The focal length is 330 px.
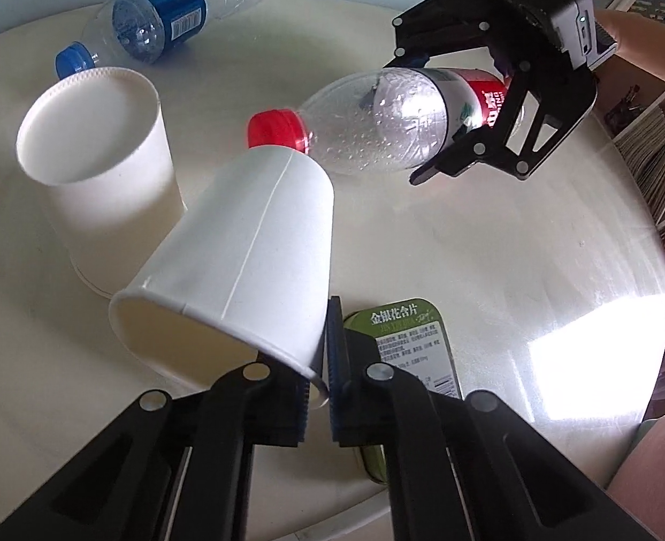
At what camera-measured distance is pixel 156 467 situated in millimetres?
53

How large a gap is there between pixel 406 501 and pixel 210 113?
22.4 cm

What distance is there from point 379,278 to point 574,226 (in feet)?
0.960

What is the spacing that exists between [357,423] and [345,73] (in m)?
0.276

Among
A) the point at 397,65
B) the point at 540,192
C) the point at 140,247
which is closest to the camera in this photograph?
the point at 140,247

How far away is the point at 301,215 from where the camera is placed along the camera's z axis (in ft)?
0.382

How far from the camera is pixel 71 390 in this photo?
0.113m

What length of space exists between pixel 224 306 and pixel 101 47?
266mm

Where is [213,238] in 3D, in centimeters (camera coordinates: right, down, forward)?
(-3.5, -0.9, 9.3)

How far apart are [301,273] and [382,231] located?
0.113 metres

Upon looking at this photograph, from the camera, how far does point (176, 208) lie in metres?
0.125

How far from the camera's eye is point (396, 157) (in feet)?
0.562

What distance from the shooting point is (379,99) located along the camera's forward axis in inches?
6.08

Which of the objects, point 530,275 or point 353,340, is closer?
point 353,340

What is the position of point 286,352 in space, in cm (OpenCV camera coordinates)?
(-1.2, 2.1, 8.3)

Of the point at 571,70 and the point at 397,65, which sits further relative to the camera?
the point at 397,65

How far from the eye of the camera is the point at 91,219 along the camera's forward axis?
0.280 ft

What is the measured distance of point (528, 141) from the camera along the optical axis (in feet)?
0.525

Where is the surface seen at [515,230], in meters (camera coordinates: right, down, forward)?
(0.163, -0.031, 0.258)

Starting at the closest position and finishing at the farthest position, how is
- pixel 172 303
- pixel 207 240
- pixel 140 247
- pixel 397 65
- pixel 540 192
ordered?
pixel 172 303
pixel 207 240
pixel 140 247
pixel 397 65
pixel 540 192

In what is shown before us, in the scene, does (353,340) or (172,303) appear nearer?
(172,303)

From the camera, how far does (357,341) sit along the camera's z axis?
99 mm

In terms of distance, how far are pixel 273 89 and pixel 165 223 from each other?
0.501ft
